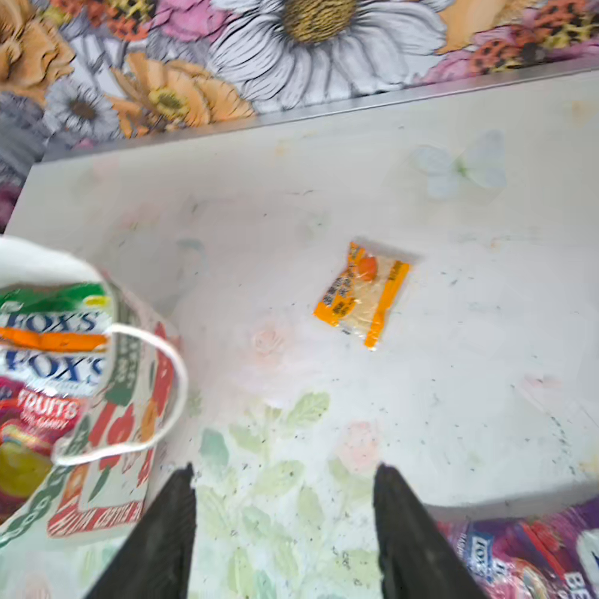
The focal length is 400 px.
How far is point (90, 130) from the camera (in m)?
0.760
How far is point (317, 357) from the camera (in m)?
0.454
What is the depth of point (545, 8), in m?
0.478
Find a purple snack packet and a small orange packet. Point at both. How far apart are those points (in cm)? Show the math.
Purple snack packet: at (555, 555), depth ~ 29.8 cm
Small orange packet: at (360, 298), depth ~ 44.7 cm
Gap in the image plane ~ 20.2 cm
Depth gap = 44.7 - 29.8 = 14.9 cm
Total distance = sqrt(gap in the image plane**2 + depth gap**2) = sqrt(20.2**2 + 14.9**2) = 25.1 cm
